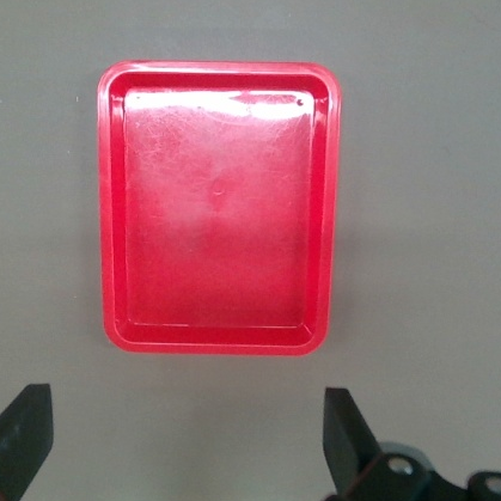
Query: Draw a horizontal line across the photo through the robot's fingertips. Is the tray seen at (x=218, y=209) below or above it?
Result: Above
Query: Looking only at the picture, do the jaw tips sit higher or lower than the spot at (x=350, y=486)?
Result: Higher
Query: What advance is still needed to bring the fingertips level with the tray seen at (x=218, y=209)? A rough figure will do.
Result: 39 centimetres
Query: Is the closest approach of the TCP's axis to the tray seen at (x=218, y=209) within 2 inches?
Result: Yes
